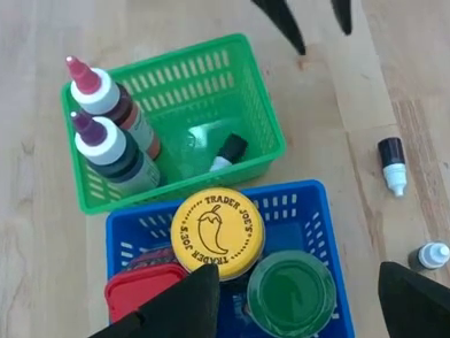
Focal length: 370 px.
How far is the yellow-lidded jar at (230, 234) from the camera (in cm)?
19.7
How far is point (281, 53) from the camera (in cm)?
35.2
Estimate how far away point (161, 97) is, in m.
0.318
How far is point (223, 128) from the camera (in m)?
0.331
